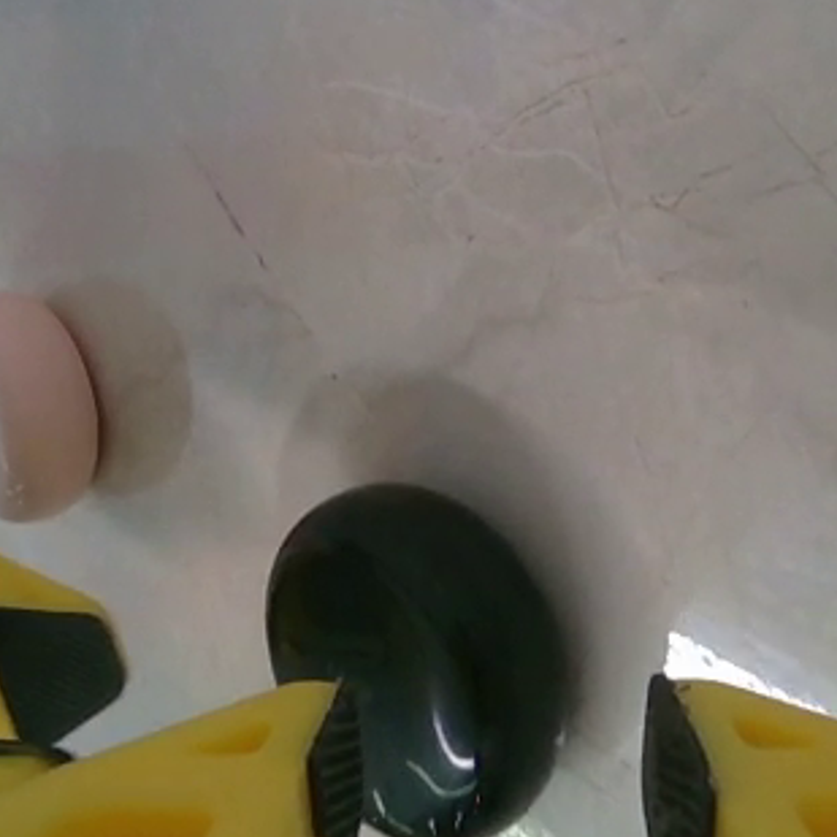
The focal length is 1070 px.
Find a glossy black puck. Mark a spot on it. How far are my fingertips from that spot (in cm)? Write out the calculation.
Where the fingertips would meet: pixel (499, 735), depth: about 9.3 cm
Glossy black puck: pixel (402, 599), depth: about 13.2 cm
Forward = object depth - fingertip depth = 13.2 - 9.3 = 3.9 cm
Right of the fingertips: about -1.1 cm
Down from the fingertips: about -0.2 cm
Total distance = sqrt(forward^2 + right^2 + down^2) = sqrt(3.9^2 + (-1.1)^2 + (-0.2)^2) = 4.1 cm
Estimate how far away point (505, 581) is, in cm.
13.4
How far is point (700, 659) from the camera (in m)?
0.12
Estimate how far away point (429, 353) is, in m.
0.15
